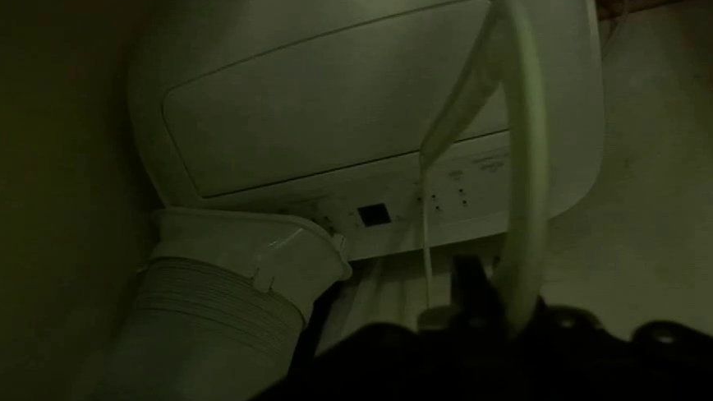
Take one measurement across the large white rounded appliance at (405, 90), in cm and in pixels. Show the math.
Actual size ≈ 40.4 cm
Edges: (128, 90), (601, 90)
Apparent size = 601 - 128 = 473 px
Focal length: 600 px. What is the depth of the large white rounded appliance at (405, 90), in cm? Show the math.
Depth = focal length × actual size / apparent size = 600 × 40.4 / 473 = 51.2 cm
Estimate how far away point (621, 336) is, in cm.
53.4
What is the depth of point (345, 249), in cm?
56.7
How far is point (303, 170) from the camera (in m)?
0.52
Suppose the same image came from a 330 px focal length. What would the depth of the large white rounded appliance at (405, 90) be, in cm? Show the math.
Depth = focal length × actual size / apparent size = 330 × 40.4 / 473 = 28.2 cm
